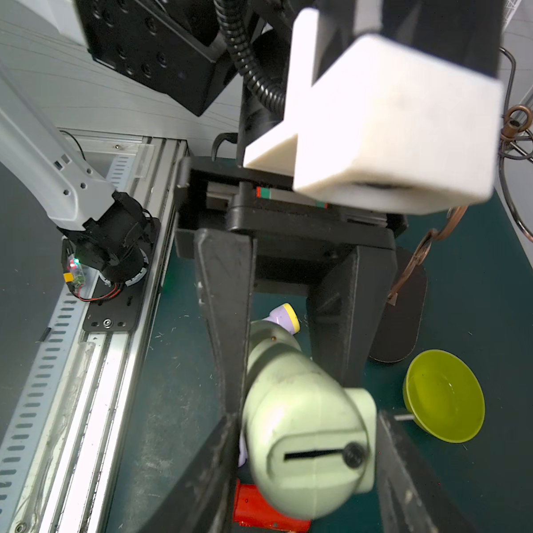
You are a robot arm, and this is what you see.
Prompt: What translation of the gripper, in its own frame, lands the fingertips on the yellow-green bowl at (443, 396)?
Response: 216 mm right / 293 mm down / 263 mm forward

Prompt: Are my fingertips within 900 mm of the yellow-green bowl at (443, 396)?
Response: yes

